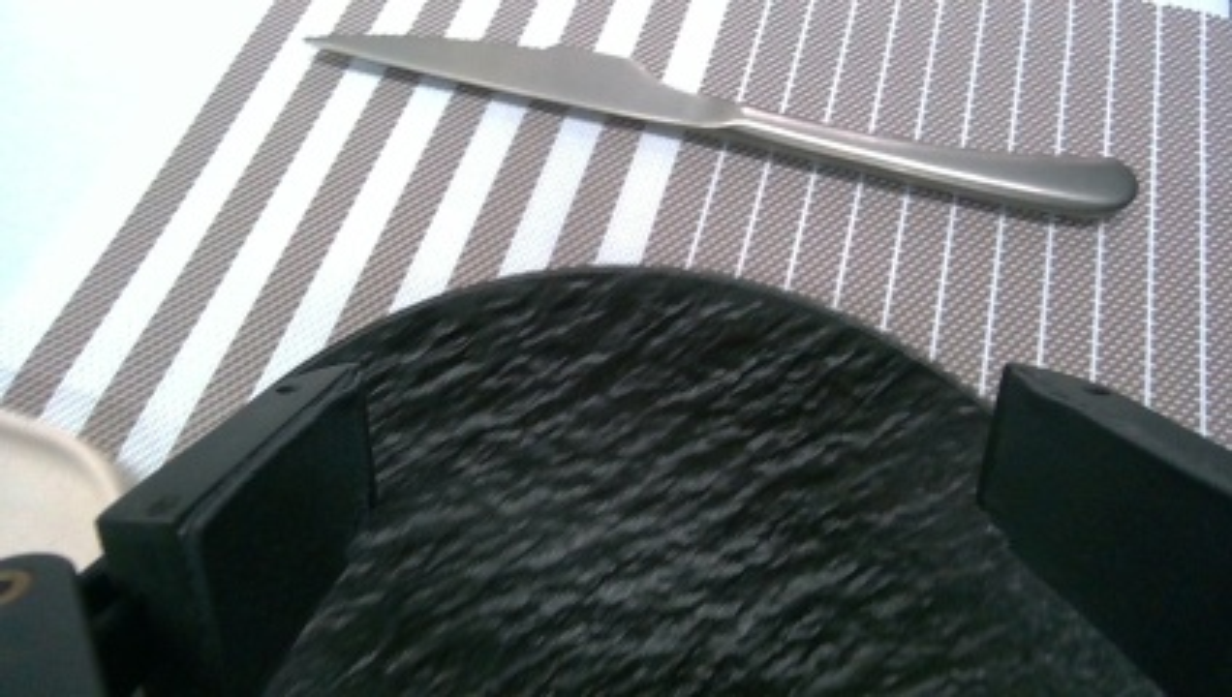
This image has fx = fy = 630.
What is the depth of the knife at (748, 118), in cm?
17.4
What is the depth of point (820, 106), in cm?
18.0
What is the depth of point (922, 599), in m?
0.120
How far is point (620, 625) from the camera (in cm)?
12.2
